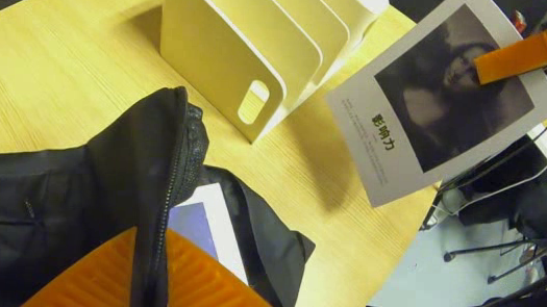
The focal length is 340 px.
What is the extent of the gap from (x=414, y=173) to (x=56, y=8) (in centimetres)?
60.7

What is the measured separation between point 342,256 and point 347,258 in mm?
10

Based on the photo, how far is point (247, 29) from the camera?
1.394ft

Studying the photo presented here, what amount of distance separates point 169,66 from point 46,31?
219 mm

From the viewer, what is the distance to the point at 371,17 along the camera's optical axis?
0.487 metres

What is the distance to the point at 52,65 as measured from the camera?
0.385 metres

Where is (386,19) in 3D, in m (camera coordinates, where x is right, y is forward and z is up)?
(0.314, 0.756, 0.354)

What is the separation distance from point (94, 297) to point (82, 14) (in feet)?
1.790

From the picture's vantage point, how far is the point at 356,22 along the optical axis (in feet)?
1.604

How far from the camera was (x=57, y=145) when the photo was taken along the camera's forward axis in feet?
1.135

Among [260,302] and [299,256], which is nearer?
[260,302]

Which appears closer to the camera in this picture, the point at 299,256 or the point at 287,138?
the point at 299,256

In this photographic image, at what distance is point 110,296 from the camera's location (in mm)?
86

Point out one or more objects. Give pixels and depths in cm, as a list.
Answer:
- cream bookshelf (264,16): 39.4 cm
- black schoolbag (3,224): 25.1 cm
- pale wooden worktop (24,78): 35.9 cm

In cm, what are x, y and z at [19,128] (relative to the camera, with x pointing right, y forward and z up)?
(-31.9, 33.1, 2.8)

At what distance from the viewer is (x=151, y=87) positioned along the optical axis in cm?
43.5

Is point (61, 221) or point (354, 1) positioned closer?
point (61, 221)

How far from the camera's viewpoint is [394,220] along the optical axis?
0.496m
